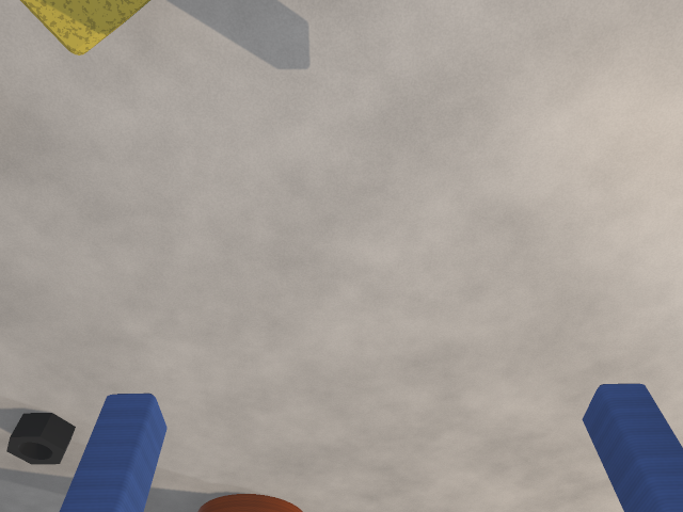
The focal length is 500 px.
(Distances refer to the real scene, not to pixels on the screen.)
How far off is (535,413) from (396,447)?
9.4 centimetres

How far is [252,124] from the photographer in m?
0.197

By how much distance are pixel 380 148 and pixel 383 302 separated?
8.6cm

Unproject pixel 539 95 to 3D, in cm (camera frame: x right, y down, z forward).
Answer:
(7.5, -6.1, 19.0)

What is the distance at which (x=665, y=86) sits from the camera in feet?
0.616

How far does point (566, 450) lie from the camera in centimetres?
34.6

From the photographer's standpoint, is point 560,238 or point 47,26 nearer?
point 47,26

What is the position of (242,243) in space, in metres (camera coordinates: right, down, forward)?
(-0.046, -0.006, 0.234)

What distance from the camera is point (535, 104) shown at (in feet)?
0.630

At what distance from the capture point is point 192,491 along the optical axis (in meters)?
0.383

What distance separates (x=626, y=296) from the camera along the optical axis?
10.03 inches

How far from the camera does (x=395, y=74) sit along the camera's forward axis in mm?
185

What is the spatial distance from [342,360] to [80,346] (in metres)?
0.146

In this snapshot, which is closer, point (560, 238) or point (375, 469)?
point (560, 238)

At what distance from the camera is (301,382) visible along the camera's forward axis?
0.299 metres

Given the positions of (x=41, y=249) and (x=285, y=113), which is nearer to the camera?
(x=285, y=113)

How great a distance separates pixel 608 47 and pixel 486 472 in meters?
0.296

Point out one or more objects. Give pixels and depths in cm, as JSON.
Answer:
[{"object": "nut", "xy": [44, 433], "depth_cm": 30.9}]
